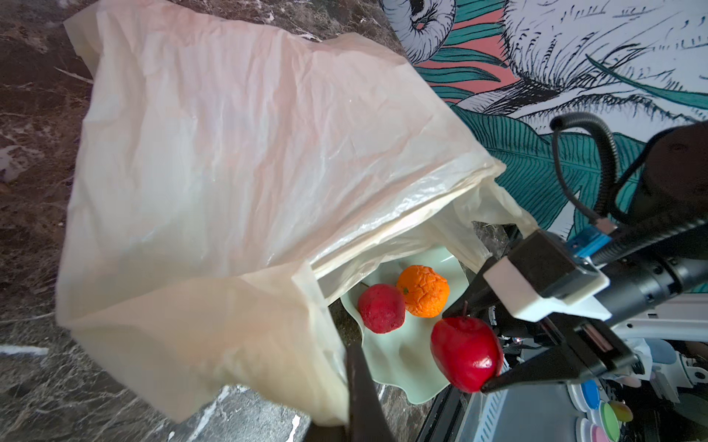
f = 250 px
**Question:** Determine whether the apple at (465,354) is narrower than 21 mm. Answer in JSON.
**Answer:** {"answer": false}

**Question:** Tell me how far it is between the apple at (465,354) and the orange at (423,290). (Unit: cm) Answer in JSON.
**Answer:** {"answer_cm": 14.3}

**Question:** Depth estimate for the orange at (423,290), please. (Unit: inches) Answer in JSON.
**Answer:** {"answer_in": 12.8}

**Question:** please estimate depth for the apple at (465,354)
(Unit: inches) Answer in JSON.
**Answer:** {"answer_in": 7.2}

